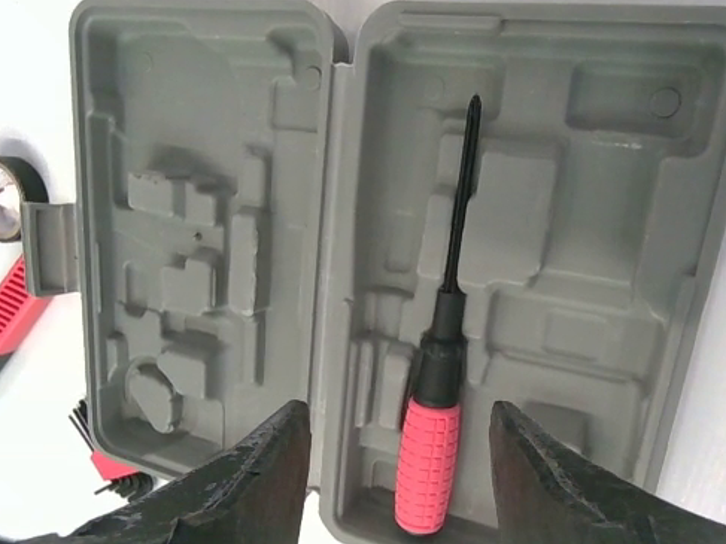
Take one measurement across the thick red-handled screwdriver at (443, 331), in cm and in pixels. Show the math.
True size ≈ 15.9 cm
Edge pixels: (418, 534), (472, 97)
Size in pixels = √((472 − 418)² + (534 − 97)²) = 440 px
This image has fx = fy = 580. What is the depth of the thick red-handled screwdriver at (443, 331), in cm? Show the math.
Distance = focal length × true size ÷ size in pixels = 580 × 15.9 ÷ 440 = 21.0 cm
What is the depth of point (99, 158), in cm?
25.2
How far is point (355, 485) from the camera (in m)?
0.247
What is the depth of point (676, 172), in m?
0.168
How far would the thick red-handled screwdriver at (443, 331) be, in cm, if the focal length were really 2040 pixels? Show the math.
Distance = focal length × true size ÷ size in pixels = 2040 × 15.9 ÷ 440 = 73.7 cm
